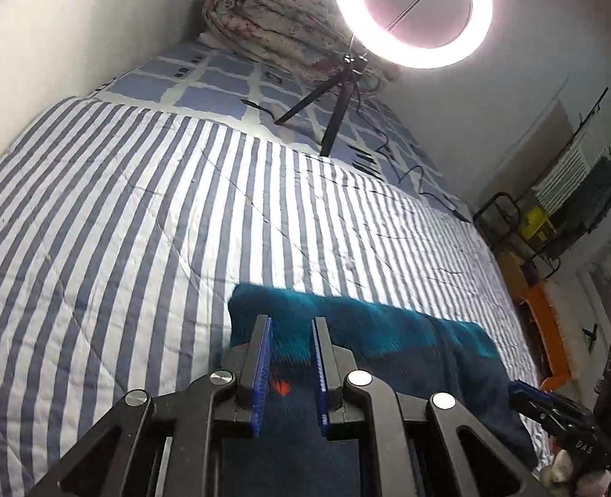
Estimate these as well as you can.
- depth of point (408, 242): 42.5 centimeters.
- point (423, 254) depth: 42.3 centimeters.
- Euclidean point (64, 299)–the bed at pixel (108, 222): 8.1 centimeters.
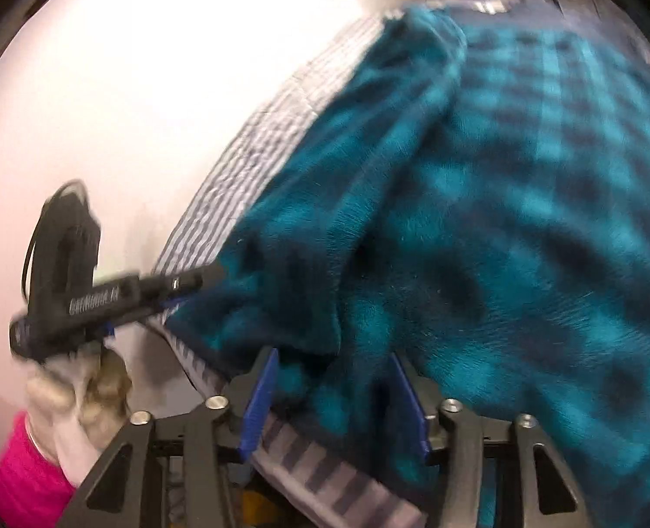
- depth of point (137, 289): 13.2 centimeters.
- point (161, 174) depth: 32.7 centimeters.
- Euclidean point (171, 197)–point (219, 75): 21.8 centimeters.
